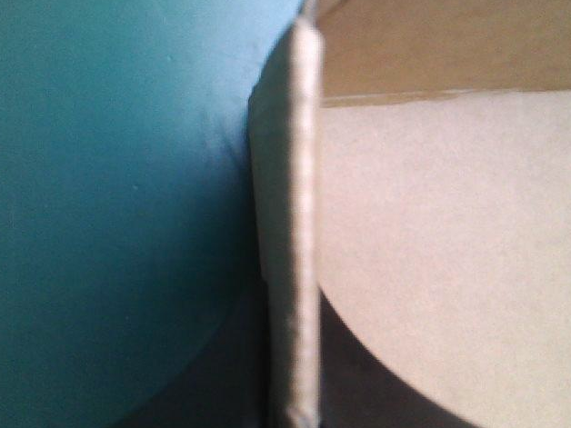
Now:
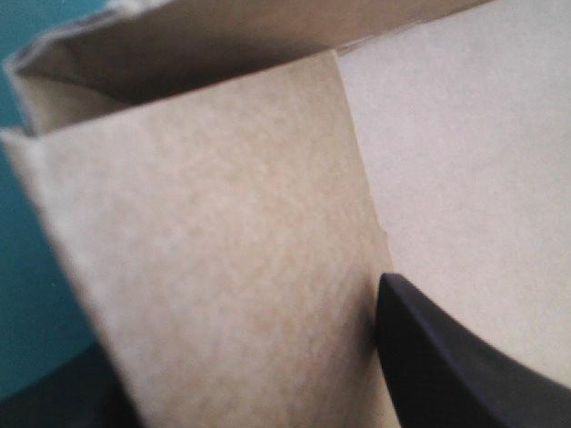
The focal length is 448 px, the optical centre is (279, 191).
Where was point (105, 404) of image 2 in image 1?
on the gripper
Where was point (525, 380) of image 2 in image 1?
on the gripper
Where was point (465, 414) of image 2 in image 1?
on the gripper
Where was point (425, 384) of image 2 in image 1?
on the gripper
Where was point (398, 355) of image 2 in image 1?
on the gripper
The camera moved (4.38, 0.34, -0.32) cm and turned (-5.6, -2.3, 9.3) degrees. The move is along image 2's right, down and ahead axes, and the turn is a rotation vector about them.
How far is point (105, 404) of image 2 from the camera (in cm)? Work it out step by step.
Same point in image 1: it moves with the camera, so can't triangulate
Depth ≈ 6.5 cm
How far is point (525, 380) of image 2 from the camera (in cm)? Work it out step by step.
Same point in image 1: it moves with the camera, so can't triangulate
Depth ≈ 7.1 cm
